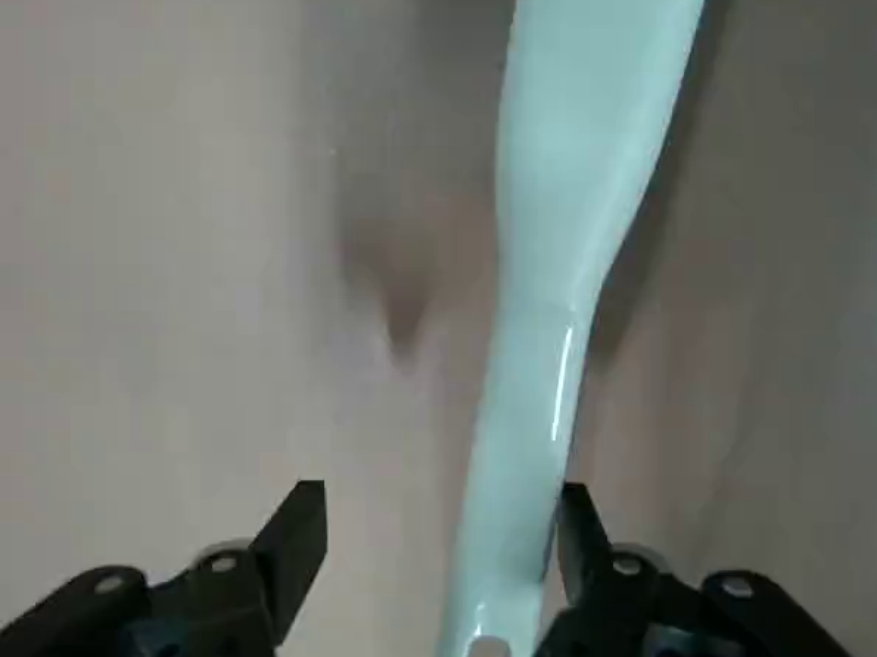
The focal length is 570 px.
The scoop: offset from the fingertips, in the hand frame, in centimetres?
3.6 centimetres to the right, 11.6 centimetres up, 2.0 centimetres back

